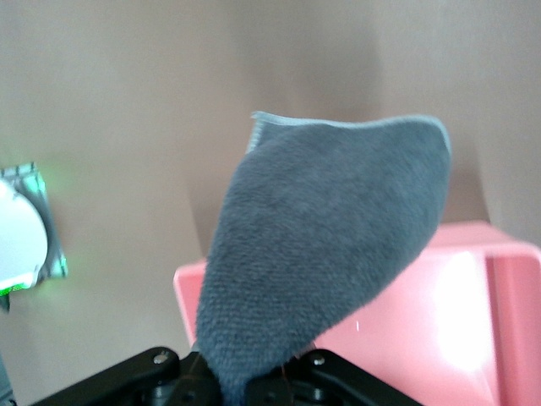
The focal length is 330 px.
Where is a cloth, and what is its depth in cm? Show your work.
Position in the image: (330, 237)
Edge pixels: (216, 231), (394, 278)
Apparent span = √((394 − 216)² + (278 − 231)²) = 184 px
True span ≈ 7.3 cm
Depth = focal length × true span ÷ apparent span = 330 × 7.3 ÷ 184 = 13.1 cm
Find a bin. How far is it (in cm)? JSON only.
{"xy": [456, 322], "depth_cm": 36.0}
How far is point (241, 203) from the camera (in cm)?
13.1
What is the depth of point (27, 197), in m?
0.543
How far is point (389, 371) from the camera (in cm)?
40.0
